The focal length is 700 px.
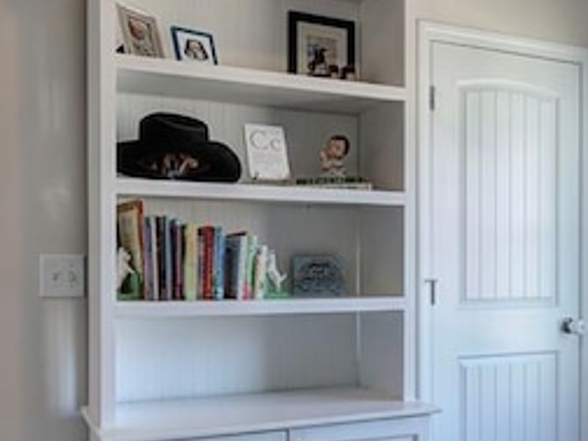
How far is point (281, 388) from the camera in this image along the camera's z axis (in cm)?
229

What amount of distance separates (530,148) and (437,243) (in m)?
0.60

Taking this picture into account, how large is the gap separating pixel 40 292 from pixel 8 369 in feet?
0.79

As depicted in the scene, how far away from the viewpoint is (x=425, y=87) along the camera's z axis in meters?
2.68

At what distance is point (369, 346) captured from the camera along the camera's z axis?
2332 mm

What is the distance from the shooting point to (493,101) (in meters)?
2.82

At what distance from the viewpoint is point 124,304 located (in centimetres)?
184

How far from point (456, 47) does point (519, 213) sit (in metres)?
0.70

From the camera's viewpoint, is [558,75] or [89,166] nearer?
[89,166]

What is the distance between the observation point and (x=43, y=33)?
211 cm

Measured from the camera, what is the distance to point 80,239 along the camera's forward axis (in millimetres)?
2098

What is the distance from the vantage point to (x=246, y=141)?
216 cm

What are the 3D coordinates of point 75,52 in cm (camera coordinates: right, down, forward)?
(-65, -49, 213)

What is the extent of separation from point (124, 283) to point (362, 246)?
860mm

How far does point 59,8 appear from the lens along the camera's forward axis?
2.13 m

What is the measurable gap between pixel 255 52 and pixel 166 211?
1.97 ft

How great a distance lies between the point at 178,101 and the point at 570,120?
170 cm

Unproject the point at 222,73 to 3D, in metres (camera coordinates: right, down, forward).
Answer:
(-0.20, -0.40, 1.98)

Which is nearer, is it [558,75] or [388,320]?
[388,320]

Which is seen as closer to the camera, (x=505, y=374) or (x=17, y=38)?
(x=17, y=38)

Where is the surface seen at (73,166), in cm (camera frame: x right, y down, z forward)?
(-66, -15, 211)
